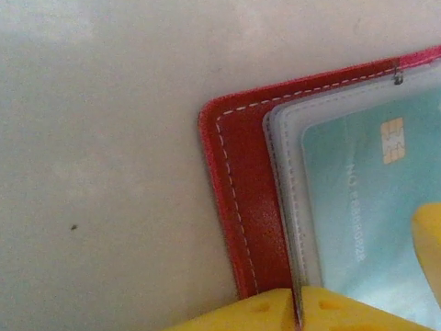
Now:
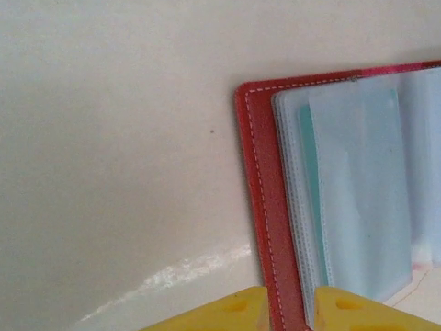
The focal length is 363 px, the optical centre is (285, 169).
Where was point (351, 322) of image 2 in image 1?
on the gripper
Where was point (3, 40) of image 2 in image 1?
out of view
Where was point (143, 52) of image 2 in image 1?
out of view
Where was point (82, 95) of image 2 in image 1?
out of view
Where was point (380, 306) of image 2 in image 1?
on the gripper
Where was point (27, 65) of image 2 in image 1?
out of view
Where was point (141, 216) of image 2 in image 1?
out of view
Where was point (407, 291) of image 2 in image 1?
out of view
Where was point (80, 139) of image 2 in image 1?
out of view
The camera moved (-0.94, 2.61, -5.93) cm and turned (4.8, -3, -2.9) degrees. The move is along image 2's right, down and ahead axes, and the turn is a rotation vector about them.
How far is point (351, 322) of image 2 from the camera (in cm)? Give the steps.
Same point in image 1: it moves with the camera, so can't triangulate
Estimated depth ≈ 7.0 cm
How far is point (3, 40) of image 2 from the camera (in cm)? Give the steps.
Same point in image 1: out of view, so can't triangulate
Estimated depth ≈ 8.9 cm
